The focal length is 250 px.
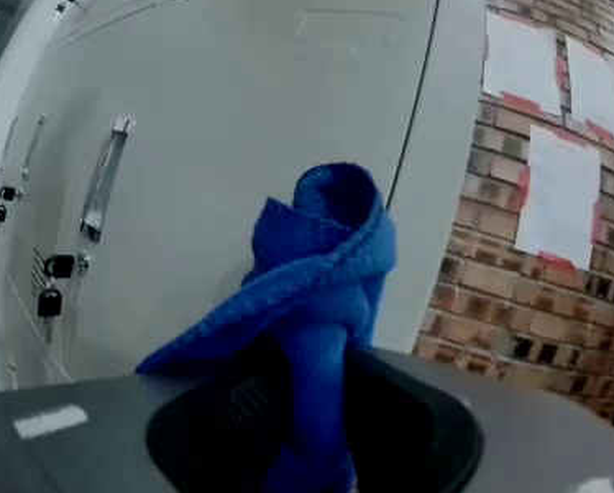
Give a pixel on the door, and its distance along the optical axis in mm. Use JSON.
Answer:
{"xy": [255, 127], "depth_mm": 133}

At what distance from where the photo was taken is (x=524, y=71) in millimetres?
412

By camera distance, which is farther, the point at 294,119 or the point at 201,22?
the point at 201,22

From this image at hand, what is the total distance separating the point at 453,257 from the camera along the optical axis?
0.485m

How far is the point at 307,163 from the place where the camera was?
4.83 inches

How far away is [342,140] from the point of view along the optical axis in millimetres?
118

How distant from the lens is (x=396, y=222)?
11.0 cm

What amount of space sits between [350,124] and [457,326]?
532mm

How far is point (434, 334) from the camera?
1.634 feet

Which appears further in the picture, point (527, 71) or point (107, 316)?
point (527, 71)

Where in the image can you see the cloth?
(316, 291)

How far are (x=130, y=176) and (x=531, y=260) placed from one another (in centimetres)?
68.2

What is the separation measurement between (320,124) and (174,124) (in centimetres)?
10.9

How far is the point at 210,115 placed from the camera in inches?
5.64

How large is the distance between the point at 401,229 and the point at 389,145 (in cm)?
4.2

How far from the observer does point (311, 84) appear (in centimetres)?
12.3

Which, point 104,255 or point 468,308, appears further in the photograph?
point 468,308

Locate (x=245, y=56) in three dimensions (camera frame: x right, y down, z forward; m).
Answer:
(-0.044, -0.127, 0.138)

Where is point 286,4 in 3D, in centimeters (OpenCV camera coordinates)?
(-1.8, -17.4, 13.1)
